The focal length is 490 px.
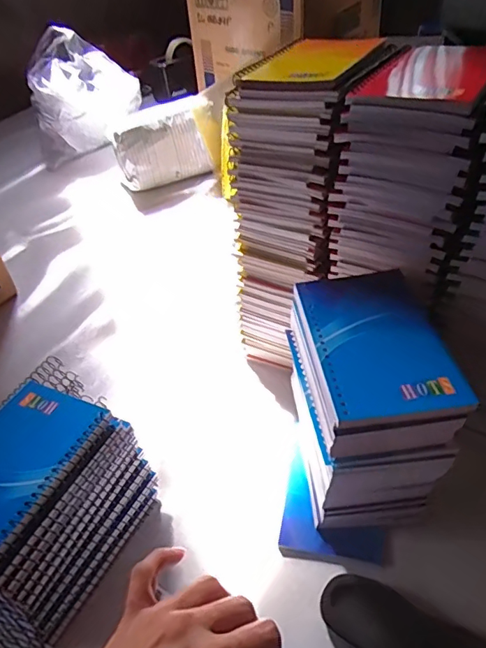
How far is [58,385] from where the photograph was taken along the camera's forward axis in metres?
0.426

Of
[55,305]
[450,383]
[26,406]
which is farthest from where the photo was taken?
[55,305]

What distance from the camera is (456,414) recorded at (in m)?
0.281

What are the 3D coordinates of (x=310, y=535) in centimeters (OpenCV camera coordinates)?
(5.4, 16.9, 39.3)

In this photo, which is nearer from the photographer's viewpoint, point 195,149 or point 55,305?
point 55,305

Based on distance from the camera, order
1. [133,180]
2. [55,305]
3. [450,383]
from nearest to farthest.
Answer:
[450,383] → [55,305] → [133,180]

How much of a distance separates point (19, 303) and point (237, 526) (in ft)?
1.332

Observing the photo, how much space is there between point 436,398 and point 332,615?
0.176 meters

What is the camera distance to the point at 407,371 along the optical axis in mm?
301

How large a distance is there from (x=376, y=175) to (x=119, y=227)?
1.728 feet

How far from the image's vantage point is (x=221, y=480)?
614 mm

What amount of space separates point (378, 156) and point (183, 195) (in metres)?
0.539

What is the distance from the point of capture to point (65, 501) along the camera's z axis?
0.328 metres

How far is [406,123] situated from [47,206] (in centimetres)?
71.7

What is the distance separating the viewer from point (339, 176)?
1.181 feet

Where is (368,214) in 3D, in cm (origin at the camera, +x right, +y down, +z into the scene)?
(9.4, -8.2, 36.9)

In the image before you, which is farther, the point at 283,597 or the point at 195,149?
the point at 195,149

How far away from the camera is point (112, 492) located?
1.239 feet

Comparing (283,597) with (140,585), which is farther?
(283,597)

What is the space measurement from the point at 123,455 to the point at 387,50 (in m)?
0.380

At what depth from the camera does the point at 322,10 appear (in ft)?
2.861

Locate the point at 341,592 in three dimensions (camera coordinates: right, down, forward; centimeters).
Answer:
(6.9, 19.0, 34.8)

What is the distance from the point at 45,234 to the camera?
765 millimetres
